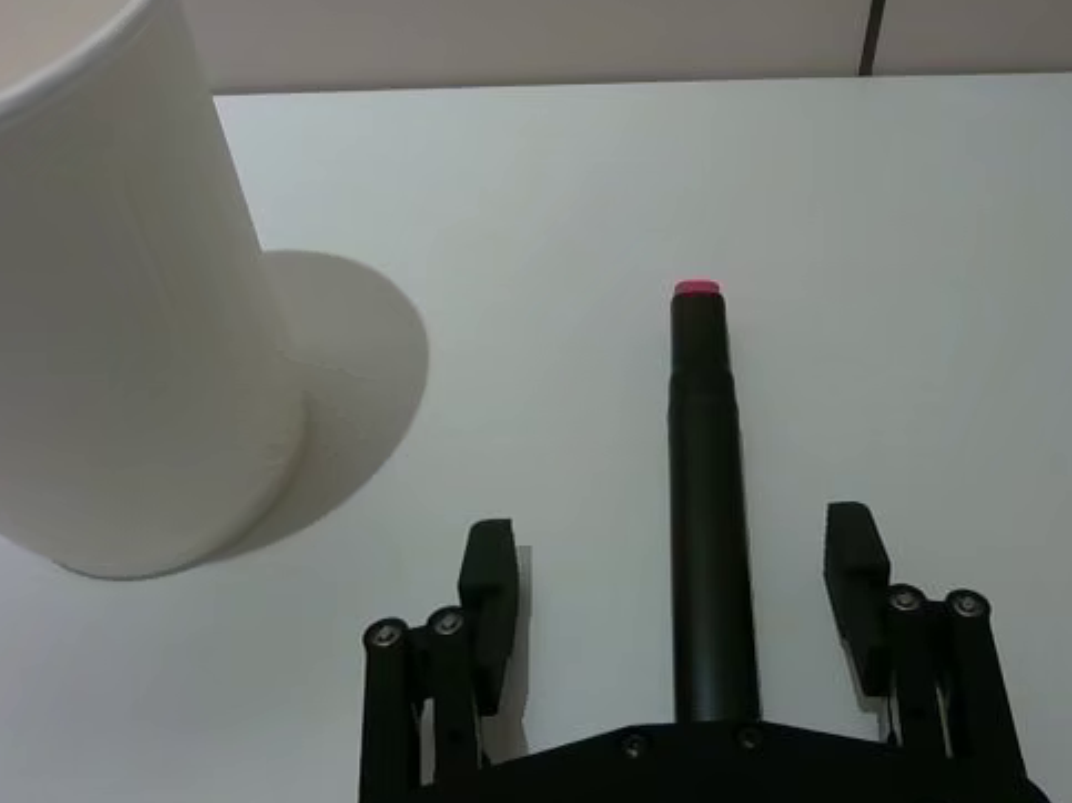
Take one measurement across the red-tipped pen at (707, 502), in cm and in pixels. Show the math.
True span: about 1.5 cm
Edges: (670, 504), (743, 501)
Span in pixels = sqrt((743 - 670)^2 + (504 - 501)^2) = 73 px
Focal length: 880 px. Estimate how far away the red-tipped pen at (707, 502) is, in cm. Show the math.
Distance from the camera = focal length * true span / span in pixels = 880 * 1.5 / 73 = 18.1 cm
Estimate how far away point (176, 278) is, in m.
0.147
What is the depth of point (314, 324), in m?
0.227
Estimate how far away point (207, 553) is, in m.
0.185
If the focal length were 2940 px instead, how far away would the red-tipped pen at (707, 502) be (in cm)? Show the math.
Distance from the camera = focal length * true span / span in pixels = 2940 * 1.5 / 73 = 60.4 cm
